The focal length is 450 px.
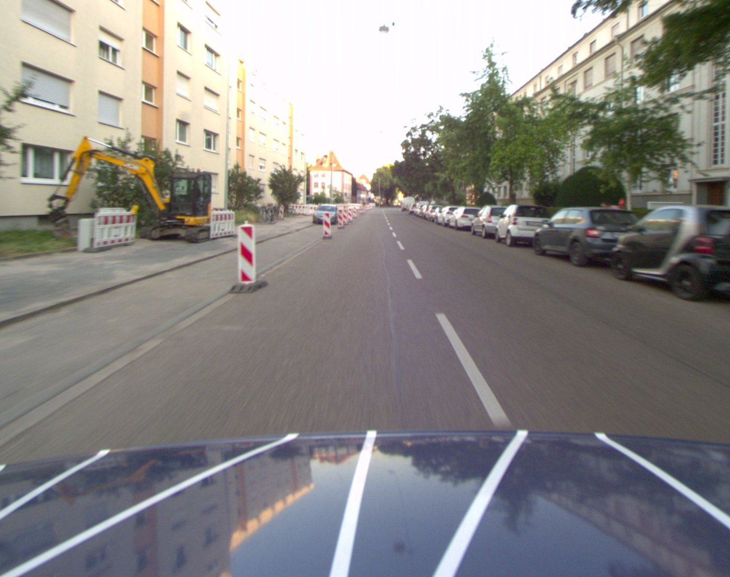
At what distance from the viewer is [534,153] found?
2794 cm

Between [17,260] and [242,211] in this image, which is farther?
[242,211]

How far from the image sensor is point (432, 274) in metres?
10.2

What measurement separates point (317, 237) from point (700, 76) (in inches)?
904

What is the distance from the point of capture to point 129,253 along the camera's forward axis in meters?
13.4

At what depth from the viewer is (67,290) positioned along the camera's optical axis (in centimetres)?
822

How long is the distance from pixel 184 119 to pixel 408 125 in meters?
35.7

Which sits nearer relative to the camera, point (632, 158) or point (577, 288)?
point (577, 288)

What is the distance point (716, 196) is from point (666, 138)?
11.3 metres

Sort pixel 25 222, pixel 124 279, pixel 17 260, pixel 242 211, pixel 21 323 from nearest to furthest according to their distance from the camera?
pixel 21 323 → pixel 124 279 → pixel 17 260 → pixel 25 222 → pixel 242 211

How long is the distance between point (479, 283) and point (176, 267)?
287 inches

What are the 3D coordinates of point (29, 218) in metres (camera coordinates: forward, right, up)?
(15.54, -11.69, 2.51)

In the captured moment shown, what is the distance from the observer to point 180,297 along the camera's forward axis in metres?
8.24

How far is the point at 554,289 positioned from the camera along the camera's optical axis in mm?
8235

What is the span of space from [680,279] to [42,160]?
65.8ft

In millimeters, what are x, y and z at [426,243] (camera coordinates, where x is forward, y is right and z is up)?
(17693, 2476, 1843)

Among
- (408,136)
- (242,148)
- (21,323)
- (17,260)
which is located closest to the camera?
(21,323)

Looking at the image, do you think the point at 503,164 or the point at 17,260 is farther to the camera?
the point at 503,164

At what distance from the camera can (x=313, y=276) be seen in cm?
1053

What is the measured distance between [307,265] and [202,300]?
4.59 metres

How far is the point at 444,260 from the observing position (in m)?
12.5

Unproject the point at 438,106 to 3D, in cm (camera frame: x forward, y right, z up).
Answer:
(5440, 953, 2340)

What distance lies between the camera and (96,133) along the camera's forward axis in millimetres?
18089
